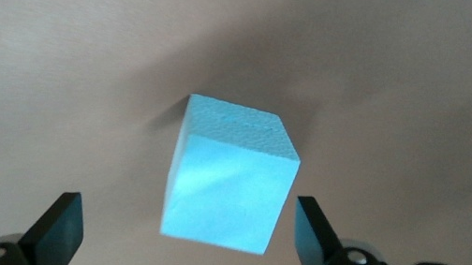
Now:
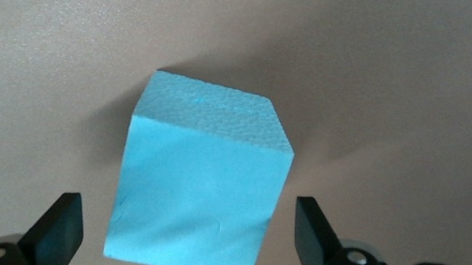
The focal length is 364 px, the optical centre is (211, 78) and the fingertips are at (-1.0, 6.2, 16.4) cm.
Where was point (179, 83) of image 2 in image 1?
[212, 105]
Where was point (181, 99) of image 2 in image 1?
[216, 119]
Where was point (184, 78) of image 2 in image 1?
[213, 100]
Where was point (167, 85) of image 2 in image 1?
[204, 107]
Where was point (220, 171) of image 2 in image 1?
[246, 173]
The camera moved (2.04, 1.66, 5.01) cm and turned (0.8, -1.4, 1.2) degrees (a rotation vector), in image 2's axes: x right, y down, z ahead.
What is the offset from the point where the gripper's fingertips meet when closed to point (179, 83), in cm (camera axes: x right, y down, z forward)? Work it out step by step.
Same point in image 1: (212, 105)
Lens distortion: small
Corrected for the turn = (212, 105) rotated by (-0.8, 1.4, -1.2) degrees = (222, 110)
Shift in x = 222 − 179 = 43 px
Pixels from centre = 222 − 211 = 11 px
Depth = (focal length × move right − pixels from centre × move ahead) / shift = (364 × 2.04 − 11 × 5.01) / 43 = (742.56 − 55.11) / 43 = 687.45 / 43 = 16.0 cm
Right of the camera = (x − centre x) × depth / focal length = (179 − 211) × 16.0 / 364 = -1.4 cm
Down from the camera = (y − centre y) × depth / focal length = (83 − 78) × 16.0 / 364 = 0.2 cm
Offset = (right, down, depth) − fingertips = (-1.4, 0.2, 16.0) − (-1.0, 6.2, 16.4) = (-0.4, -6.0, -0.4) cm
Is that point where the fingertips would close? no
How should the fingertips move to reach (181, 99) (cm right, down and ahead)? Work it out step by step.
Same point in image 1: (216, 119)
Lens distortion: small
Corrected for the turn = (216, 119) rotated by (-0.8, 1.4, -1.2) degrees = (226, 124)
Shift in x = 226 − 181 = 45 px
Pixels from centre = 226 − 211 = 15 px
Depth = (focal length × move right − pixels from centre × move ahead) / shift = (364 × 2.04 − 15 × 5.01) / 45 = (742.56 − 75.15) / 45 = 667.41 / 45 = 14.8 cm
Right of the camera = (x − centre x) × depth / focal length = (181 − 211) × 14.8 / 364 = -1.2 cm
Down from the camera = (y − centre y) × depth / focal length = (99 − 78) × 14.8 / 364 = 0.9 cm
Offset = (right, down, depth) − fingertips = (-1.2, 0.9, 14.8) − (-1.0, 6.2, 16.4) = (-0.2, -5.3, -1.6) cm
Is that point where the fingertips would close? no
